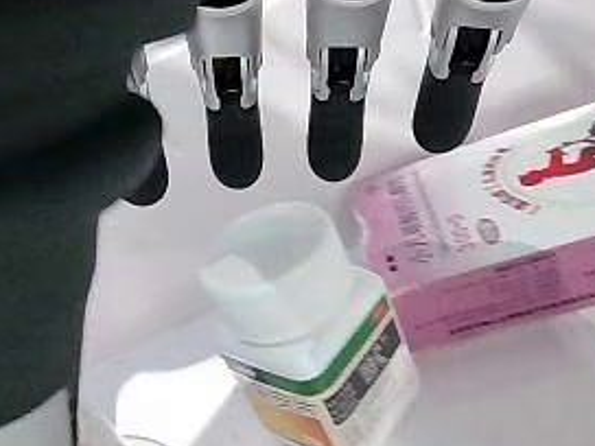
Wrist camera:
the spot at pixel 156,81 depth estimate: 0.214 metres
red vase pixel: not in this picture
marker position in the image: marker not visible
small white-capped medicine bottle (x, y): 307,329
the spot at pixel 473,274 range from camera: 0.184 metres
